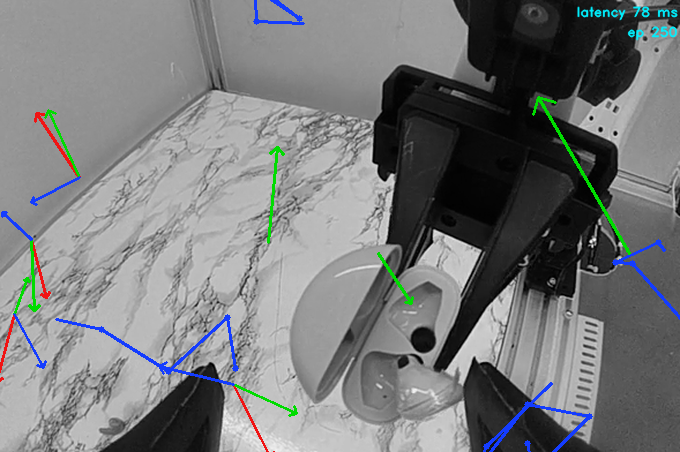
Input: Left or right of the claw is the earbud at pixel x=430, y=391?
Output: right
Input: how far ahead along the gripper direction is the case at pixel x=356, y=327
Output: approximately 0.9 cm
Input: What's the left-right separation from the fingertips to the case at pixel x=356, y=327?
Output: 0.3 cm right
